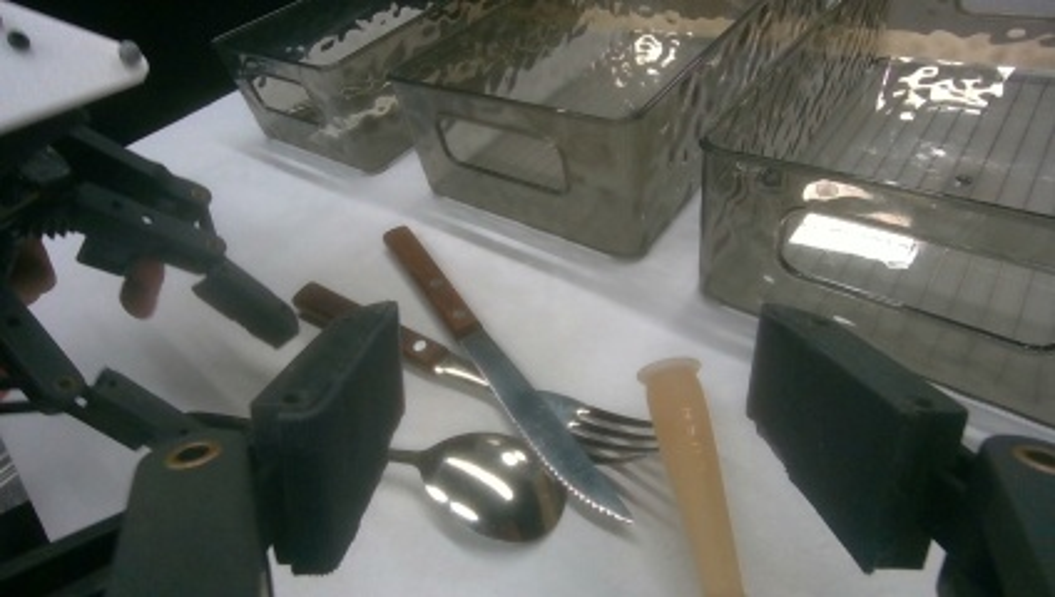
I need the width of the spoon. 4.8cm.
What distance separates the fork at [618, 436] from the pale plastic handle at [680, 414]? 3.9cm.
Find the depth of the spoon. 19.1cm.
